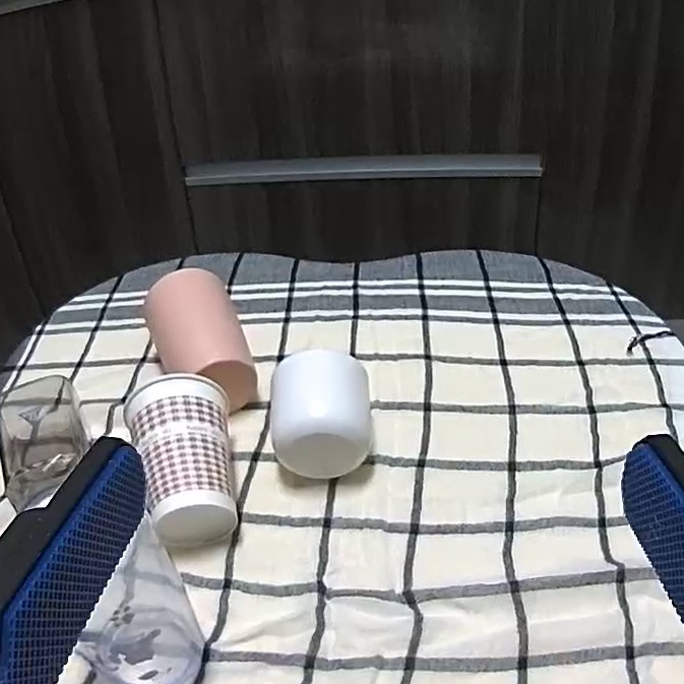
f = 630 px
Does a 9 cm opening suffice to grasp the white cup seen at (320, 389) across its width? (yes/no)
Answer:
Yes.
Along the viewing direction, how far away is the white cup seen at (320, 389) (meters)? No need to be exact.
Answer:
About 0.39 m.
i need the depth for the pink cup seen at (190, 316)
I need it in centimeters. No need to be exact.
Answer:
About 46 cm.
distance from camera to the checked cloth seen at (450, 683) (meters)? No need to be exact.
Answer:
About 0.27 m.
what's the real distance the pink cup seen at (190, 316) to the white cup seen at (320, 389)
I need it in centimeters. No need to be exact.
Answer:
About 13 cm.
